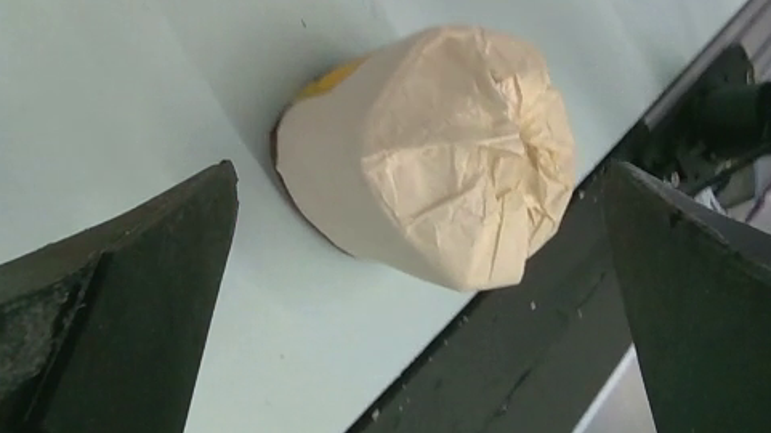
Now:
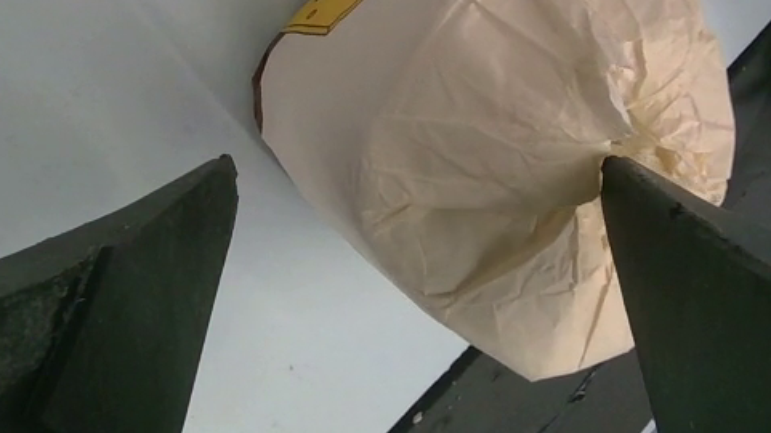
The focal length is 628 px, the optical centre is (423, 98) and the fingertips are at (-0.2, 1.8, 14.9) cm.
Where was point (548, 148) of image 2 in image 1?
[466, 132]
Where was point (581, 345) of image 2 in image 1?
[488, 265]
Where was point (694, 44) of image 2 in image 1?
[546, 88]
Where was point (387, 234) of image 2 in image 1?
[374, 175]
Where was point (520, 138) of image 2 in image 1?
[450, 126]
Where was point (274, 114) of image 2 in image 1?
[292, 144]
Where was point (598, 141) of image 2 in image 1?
[495, 135]
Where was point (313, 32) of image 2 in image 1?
[320, 93]
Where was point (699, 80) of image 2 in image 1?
[550, 112]
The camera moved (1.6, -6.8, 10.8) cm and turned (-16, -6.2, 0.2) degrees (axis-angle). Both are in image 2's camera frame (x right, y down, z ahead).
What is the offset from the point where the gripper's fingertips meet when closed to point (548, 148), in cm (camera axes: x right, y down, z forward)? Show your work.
Same point in image 1: (466, 132)
Lens distortion: small
Without the rotation = (466, 132) rotated by (16, 6.2, -0.2) degrees = (537, -47)
Shift in y = -47 - 148 = -195 px
Pixels from centre = -47 - 98 = -145 px
Depth = (focal length × move down - pixels from centre × move ahead) / shift = (628 × (-6.8) - (-145) × 10.8) / (-195) = (-4270.4 - (-1566)) / (-195) = -2704.4 / (-195) = 13.9 cm
Right of the camera = (x - centre x) × depth / focal length = (548 - 423) × 13.9 / 628 = 2.8 cm
Down from the camera = (y - centre y) × depth / focal length = (148 - 98) × 13.9 / 628 = 1.1 cm
Offset = (right, down, depth) - fingertips = (2.8, 1.1, 13.9) - (-0.2, 1.8, 14.9) = (3.0, -0.7, -1.0) cm
Would the fingertips close on that exact spot? maybe
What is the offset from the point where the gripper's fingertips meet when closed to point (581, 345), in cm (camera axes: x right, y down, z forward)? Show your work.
Same point in image 1: (488, 265)
Lens distortion: small
Without the rotation = (488, 265) rotated by (16, 6.2, -0.2) degrees = (555, 87)
Shift in y = 87 - 345 = -258 px
Pixels from centre = 87 - 98 = -11 px
Depth = (focal length × move down - pixels from centre × move ahead) / shift = (628 × (-6.8) - (-11) × 10.8) / (-258) = (-4270.4 - (-118.8)) / (-258) = -4151.6 / (-258) = 16.1 cm
Right of the camera = (x - centre x) × depth / focal length = (581 - 423) × 16.1 / 628 = 4.1 cm
Down from the camera = (y - centre y) × depth / focal length = (345 - 98) × 16.1 / 628 = 6.3 cm
Offset = (right, down, depth) - fingertips = (4.1, 6.3, 16.1) - (-0.2, 1.8, 14.9) = (4.3, 4.5, 1.2) cm
Would the fingertips close on that exact spot? no
